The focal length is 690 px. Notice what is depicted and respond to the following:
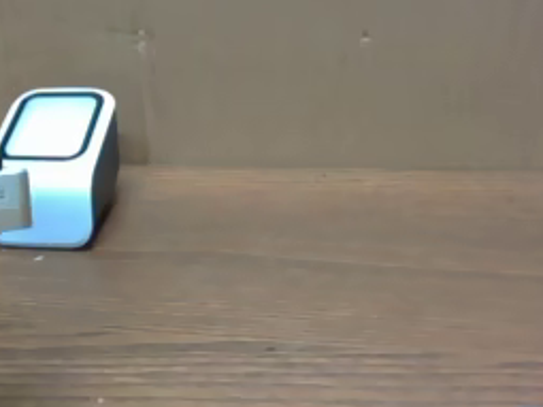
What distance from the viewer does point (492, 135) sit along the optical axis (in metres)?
0.627

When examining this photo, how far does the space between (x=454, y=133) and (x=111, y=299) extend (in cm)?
33.9

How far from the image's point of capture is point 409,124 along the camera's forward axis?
62.8cm

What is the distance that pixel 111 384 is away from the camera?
37.9 centimetres

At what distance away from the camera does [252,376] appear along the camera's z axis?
391 millimetres

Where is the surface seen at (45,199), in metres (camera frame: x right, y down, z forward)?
(-0.167, -0.003, 0.493)

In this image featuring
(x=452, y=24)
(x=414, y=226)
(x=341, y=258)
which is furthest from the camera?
(x=452, y=24)

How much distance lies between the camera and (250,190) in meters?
0.606

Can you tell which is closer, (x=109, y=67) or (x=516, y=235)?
(x=516, y=235)

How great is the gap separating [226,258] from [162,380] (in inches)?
5.30

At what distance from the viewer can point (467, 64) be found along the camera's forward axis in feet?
1.977

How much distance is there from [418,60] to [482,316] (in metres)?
0.248

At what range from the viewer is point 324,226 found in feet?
1.793

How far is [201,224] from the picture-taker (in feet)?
1.802

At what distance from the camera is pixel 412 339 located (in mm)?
422

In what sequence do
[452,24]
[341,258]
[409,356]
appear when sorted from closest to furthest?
1. [409,356]
2. [341,258]
3. [452,24]

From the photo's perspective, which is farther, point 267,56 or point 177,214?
point 267,56

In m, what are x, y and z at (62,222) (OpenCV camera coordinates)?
(-0.156, 0.014, 0.500)

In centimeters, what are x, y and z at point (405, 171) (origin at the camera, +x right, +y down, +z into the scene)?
(11.6, -2.9, 63.7)

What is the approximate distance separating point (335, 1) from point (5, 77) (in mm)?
314

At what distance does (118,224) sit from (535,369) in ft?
1.025

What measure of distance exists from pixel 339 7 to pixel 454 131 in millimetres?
147
